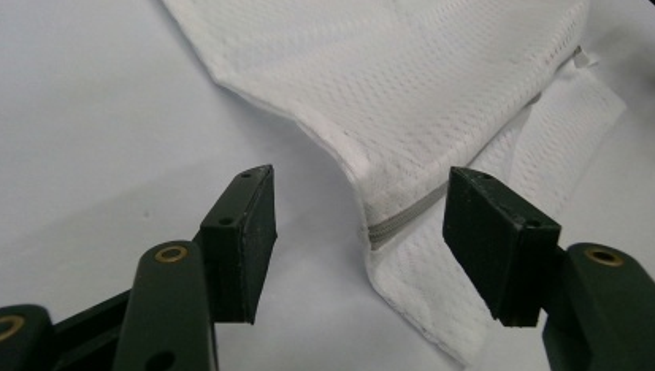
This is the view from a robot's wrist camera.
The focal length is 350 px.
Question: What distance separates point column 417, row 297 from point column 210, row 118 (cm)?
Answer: 12.3

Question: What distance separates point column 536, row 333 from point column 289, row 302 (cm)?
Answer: 12.4

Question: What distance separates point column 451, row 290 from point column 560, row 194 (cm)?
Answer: 11.4

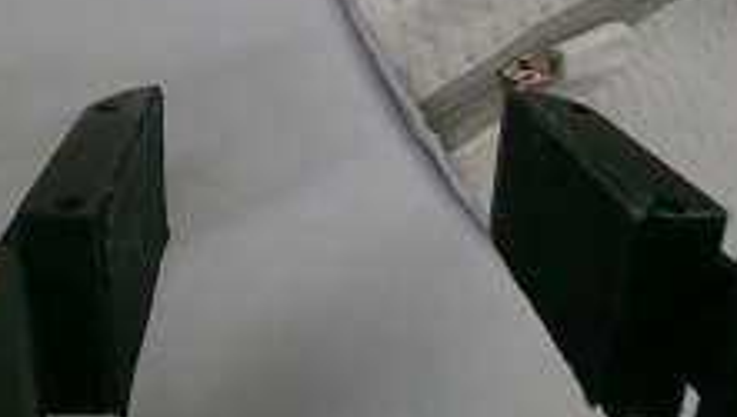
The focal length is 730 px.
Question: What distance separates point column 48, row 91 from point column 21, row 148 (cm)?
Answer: 1.2

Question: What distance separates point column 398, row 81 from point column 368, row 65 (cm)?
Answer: 0.7

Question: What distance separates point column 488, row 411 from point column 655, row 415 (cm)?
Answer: 6.6

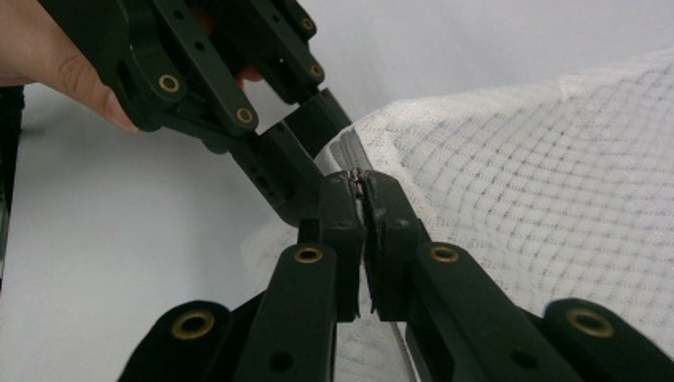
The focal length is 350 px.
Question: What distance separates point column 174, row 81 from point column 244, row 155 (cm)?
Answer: 3.2

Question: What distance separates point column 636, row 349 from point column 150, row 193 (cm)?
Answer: 21.7

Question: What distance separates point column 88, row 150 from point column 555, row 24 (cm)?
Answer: 30.5

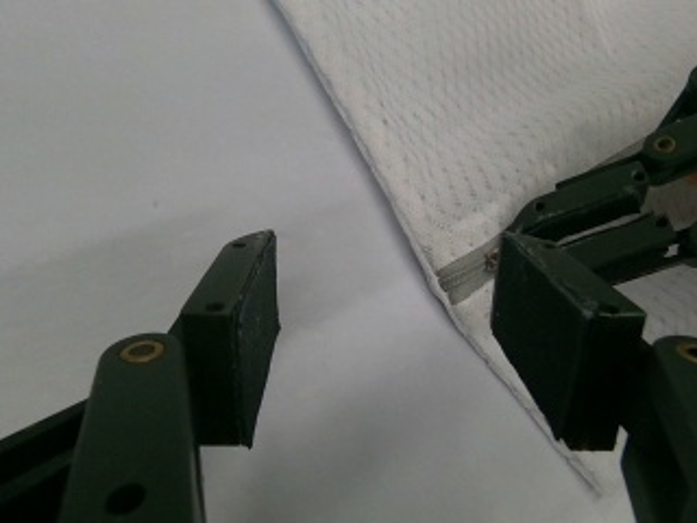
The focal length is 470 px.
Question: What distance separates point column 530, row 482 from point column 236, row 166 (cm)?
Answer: 13.1

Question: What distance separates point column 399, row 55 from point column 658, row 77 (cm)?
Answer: 13.0

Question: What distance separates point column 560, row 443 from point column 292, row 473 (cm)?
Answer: 8.6

